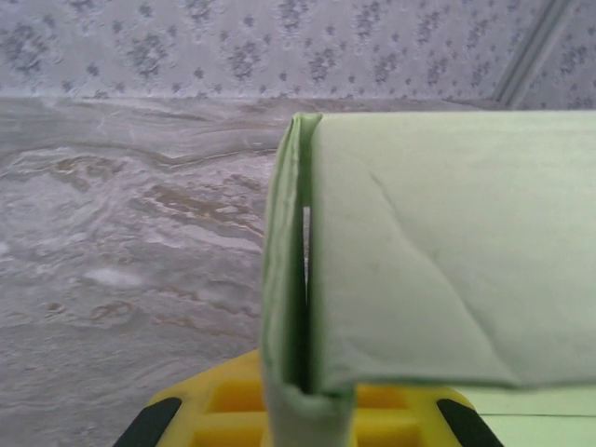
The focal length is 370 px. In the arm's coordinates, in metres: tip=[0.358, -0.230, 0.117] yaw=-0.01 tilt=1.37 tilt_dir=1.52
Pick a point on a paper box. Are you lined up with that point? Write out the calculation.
Paper box: pixel (447, 251)
Going straight down, the gripper lands at: (307, 361)
Offset right in the picture ≈ 0.013 m
Offset up in the picture ≈ -0.009 m (as if seen from straight overhead; perspective puts the point's pixel above the landing spot)
Picture right, in the arm's axes = (cos(yaw), sin(yaw)) = (cos(-0.01), sin(-0.01)) = (1.000, -0.010)
Picture up, in the arm's axes = (-sin(yaw), cos(yaw)) = (0.010, 1.000)
Move = offset right × picture right + offset up × picture up = 0.013 × (1.000, -0.010) + (-0.009) × (0.010, 1.000) = (0.013, -0.009) m
Goal = tip + move = (0.358, -0.230) + (0.013, -0.009) = (0.371, -0.239) m
Length of the move = √(0.013² + (-0.009)²) = 0.016 m
Lined up (within 0.02 m)? 0.016 < 0.02, so yes
